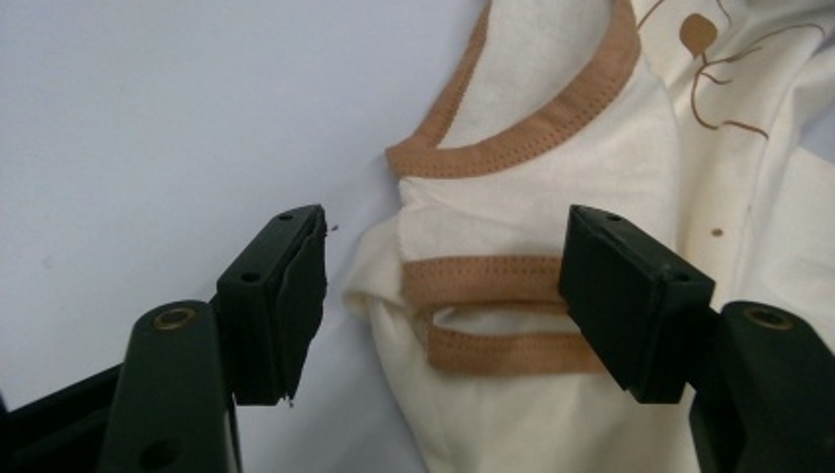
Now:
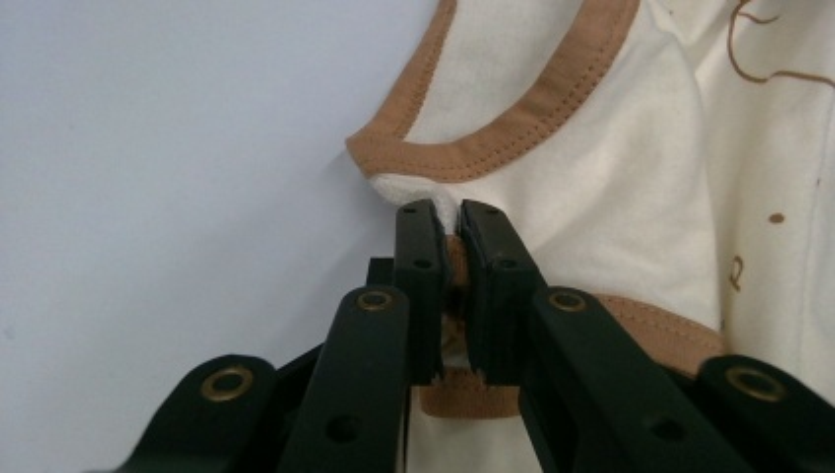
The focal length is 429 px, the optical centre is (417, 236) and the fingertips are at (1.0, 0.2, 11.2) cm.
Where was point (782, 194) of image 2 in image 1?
[723, 214]
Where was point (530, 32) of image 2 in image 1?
[547, 65]
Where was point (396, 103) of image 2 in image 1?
[433, 121]
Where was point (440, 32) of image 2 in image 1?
[471, 62]
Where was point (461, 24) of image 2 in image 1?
[489, 55]
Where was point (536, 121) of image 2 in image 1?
[552, 129]
